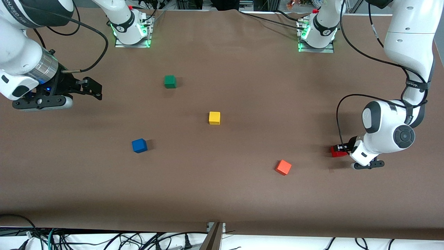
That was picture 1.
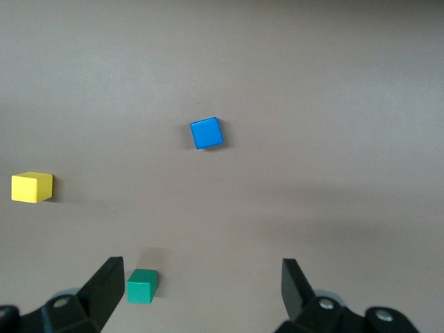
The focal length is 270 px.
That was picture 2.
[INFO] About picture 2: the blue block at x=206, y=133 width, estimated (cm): 5.3
